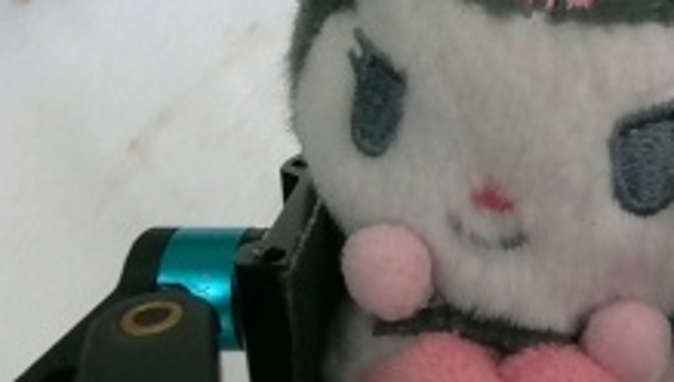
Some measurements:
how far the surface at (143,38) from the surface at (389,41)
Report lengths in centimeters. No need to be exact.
26 cm.

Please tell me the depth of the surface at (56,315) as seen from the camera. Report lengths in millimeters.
293 mm.

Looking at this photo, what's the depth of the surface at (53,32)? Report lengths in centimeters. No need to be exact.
31 cm.

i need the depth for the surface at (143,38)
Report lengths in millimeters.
301 mm.

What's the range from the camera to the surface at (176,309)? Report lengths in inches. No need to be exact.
3 in.

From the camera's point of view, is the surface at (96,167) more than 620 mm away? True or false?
False.

